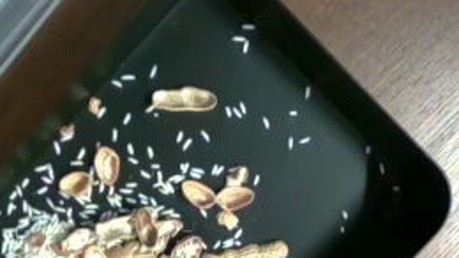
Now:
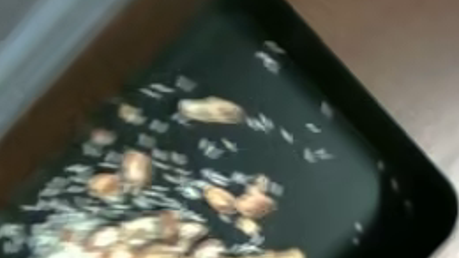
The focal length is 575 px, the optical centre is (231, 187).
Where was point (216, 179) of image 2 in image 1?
[193, 173]
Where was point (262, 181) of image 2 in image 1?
[242, 172]
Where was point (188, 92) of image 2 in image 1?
[153, 79]
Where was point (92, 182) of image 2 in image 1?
[63, 182]
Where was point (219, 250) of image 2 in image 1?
[199, 247]
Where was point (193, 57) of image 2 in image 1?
[159, 41]
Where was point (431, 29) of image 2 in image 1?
[417, 0]
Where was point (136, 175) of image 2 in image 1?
[109, 173]
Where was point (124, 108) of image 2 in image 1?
[94, 102]
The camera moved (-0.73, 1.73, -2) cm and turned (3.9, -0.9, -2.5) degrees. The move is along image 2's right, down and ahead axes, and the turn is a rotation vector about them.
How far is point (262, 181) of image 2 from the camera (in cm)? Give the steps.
In image 1: (242, 172)
Lens distortion: small
With the camera's turn undone = (242, 172) rotated by (-3.9, 0.9, 2.5) degrees = (251, 212)
Disparity in y = 212 - 181 = 31 px
Pixels from centre = 212 - 187 = 25 px
Depth = (focal length * move down - pixels from centre * move ahead) / disparity = (575 * 1.73 - 25 * (-2)) / 31 = (994.75 - (-50)) / 31 = 1044.75 / 31 = 33.7 cm
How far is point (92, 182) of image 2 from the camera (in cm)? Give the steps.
In image 1: (63, 182)
Lens distortion: small
With the camera's turn undone = (63, 182) rotated by (-3.9, 0.9, 2.5) degrees = (72, 214)
Disparity in y = 214 - 182 = 32 px
Pixels from centre = 214 - 187 = 27 px
Depth = (focal length * move down - pixels from centre * move ahead) / disparity = (575 * 1.73 - 27 * (-2)) / 32 = (994.75 - (-54)) / 32 = 1048.75 / 32 = 32.8 cm
